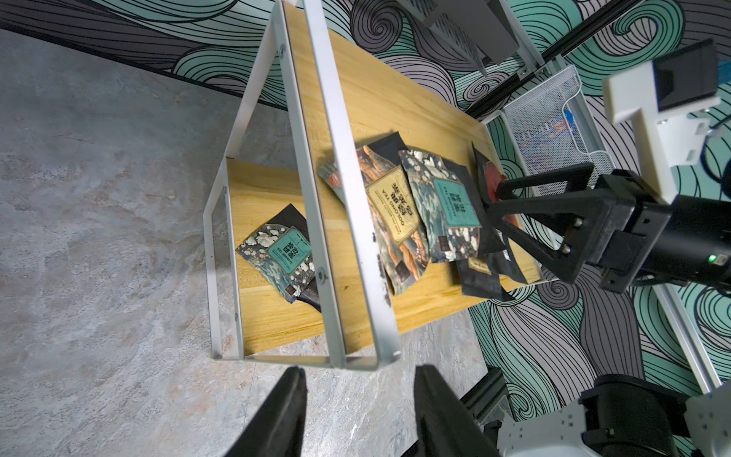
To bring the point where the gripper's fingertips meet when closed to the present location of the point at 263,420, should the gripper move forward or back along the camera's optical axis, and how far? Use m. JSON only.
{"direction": "back", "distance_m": 0.028}

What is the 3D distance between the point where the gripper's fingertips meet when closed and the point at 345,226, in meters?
0.067

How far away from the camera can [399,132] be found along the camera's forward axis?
0.202 metres

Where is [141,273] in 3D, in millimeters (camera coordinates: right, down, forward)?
(-288, 50, 336)

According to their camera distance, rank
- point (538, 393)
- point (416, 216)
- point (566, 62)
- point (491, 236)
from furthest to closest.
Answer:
point (538, 393)
point (566, 62)
point (491, 236)
point (416, 216)

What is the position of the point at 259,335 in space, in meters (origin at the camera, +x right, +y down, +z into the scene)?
(-0.099, 0.094, 0.251)

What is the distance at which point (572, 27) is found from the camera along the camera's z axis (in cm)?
61.4

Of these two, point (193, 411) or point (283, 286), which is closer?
point (283, 286)

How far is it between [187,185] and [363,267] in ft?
1.367

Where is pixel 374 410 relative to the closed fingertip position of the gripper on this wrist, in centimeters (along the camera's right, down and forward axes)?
(2.5, 26.1, 38.4)

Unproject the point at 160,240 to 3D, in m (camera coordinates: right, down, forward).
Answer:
(-0.281, 0.010, 0.360)

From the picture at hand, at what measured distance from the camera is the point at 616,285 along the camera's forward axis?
0.633ft

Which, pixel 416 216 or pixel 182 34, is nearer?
pixel 416 216

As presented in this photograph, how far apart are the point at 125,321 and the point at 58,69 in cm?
33.6

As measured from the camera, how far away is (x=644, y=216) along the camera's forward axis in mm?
173

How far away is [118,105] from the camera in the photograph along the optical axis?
0.380m

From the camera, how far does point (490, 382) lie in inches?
28.98

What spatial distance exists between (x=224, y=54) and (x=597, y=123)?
0.816 metres

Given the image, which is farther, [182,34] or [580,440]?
[182,34]

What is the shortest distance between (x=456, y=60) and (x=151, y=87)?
0.640 m

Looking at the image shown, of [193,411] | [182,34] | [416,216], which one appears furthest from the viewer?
[182,34]

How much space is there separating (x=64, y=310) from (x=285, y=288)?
25.3 centimetres

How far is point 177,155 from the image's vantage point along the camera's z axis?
1.343ft

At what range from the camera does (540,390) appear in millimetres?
720

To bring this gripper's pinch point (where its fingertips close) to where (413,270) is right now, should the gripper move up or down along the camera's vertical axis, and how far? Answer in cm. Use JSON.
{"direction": "up", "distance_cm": 3.0}

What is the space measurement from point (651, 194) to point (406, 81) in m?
0.207

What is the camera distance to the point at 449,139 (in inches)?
10.14
